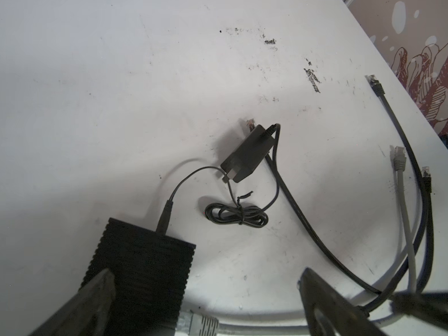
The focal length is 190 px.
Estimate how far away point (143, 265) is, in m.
0.13
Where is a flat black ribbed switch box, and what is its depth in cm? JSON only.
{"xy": [140, 261], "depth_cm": 13.1}
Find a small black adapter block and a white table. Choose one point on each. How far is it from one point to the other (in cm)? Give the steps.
Small black adapter block: pixel (247, 154), depth ≈ 18.2 cm
White table: pixel (51, 119), depth ≈ 16.8 cm
Gap in the image plane ≈ 17.6 cm
Depth gap = 18.2 − 16.8 = 1.4 cm
Distance = √(gap in the image plane² + depth gap²) = √(17.6² + 1.4²) = 17.7 cm
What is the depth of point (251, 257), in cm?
18.4
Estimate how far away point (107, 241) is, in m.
0.13
